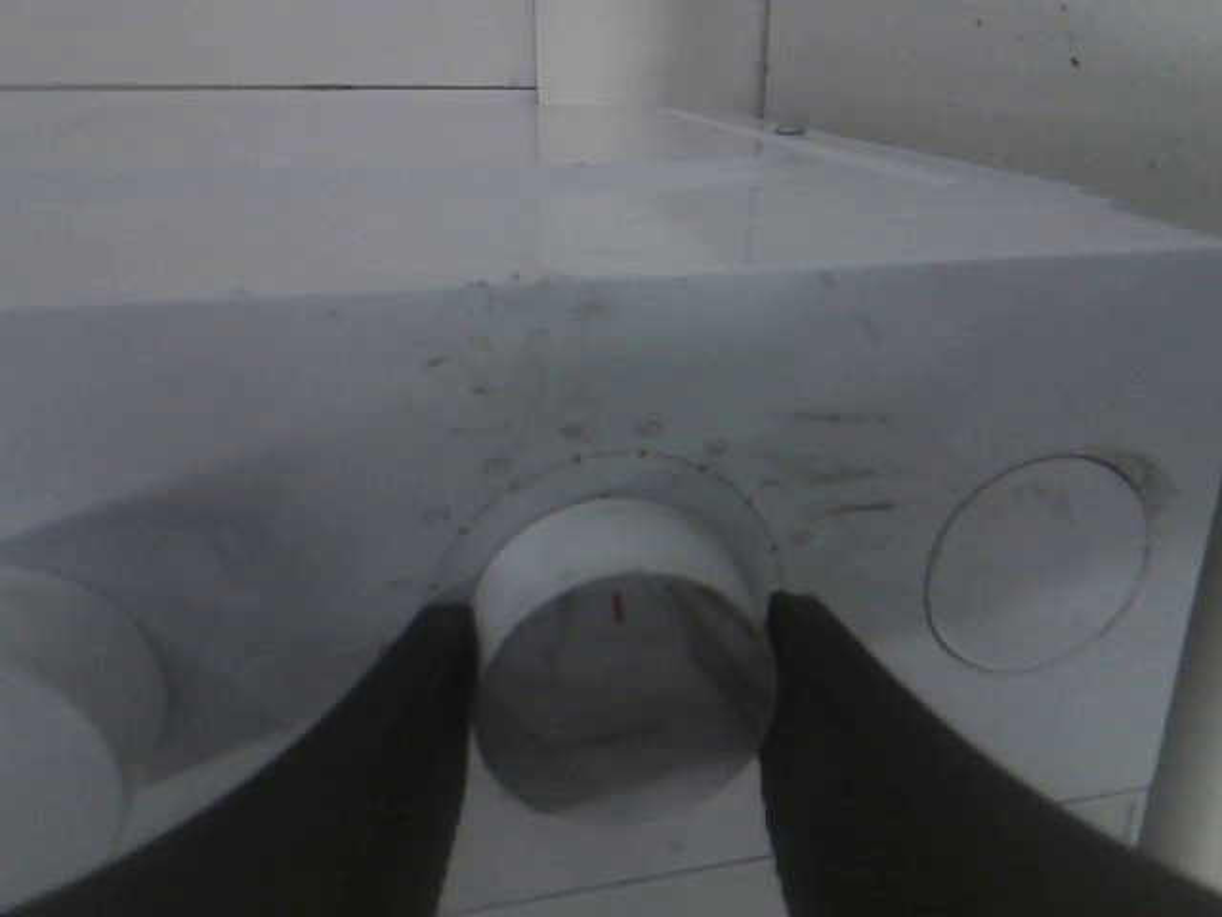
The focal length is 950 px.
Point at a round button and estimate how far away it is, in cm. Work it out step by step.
Pixel: (1041, 562)
Edge pixels: (941, 643), (1132, 484)
Size in pixels = sqrt((1132 - 941)^2 + (643 - 484)^2) = 249 px
True size ≈ 3.5 cm
Depth = focal length * true size / size in pixels = 950 * 3.5 / 249 = 13.4 cm
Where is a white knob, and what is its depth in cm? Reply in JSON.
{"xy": [621, 652], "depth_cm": 10.7}
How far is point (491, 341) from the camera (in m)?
0.110
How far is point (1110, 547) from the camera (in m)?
0.140
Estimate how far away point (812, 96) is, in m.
0.316
